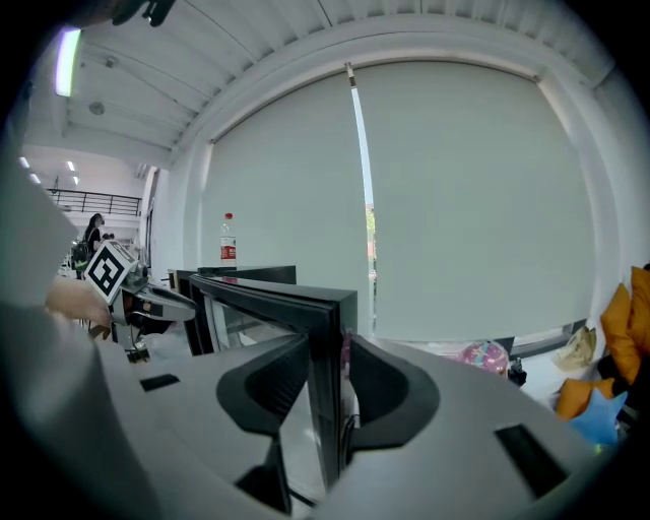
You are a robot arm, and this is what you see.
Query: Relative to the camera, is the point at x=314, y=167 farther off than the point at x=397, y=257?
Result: yes
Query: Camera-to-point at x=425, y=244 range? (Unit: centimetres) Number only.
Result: 67.5
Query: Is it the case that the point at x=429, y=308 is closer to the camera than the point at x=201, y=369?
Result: no
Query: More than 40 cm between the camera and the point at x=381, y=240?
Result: yes
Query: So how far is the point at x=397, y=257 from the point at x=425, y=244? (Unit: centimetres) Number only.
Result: 15.1
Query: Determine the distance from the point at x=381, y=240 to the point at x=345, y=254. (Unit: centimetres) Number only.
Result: 20.6
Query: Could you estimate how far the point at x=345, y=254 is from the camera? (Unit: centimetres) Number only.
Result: 84.0
